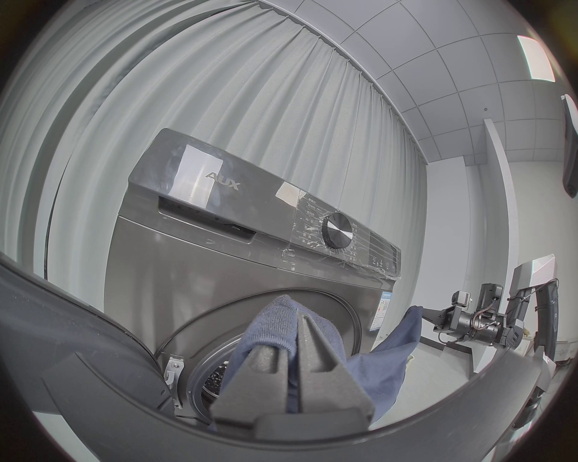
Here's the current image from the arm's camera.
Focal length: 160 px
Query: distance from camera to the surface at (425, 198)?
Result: 2.018m
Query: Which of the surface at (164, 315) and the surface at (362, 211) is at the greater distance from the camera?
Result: the surface at (362, 211)
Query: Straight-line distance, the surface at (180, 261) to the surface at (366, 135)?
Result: 1.600m
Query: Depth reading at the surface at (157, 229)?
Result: 0.144m
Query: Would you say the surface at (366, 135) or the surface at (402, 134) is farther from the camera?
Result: the surface at (402, 134)
